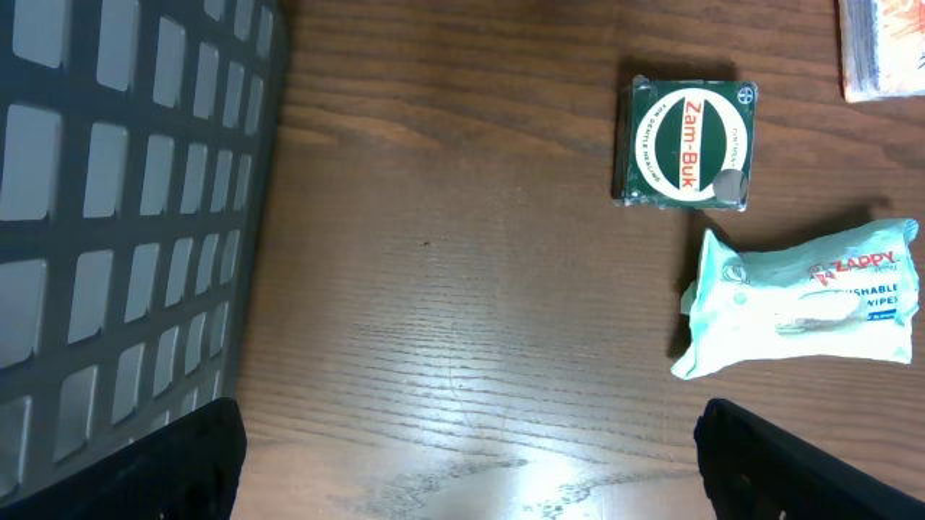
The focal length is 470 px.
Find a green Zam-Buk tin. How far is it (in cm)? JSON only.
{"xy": [685, 132], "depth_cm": 23.1}
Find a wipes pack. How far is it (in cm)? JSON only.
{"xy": [817, 298], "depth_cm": 22.4}
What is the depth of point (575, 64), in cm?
25.6
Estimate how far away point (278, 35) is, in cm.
24.9
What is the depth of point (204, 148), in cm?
18.8
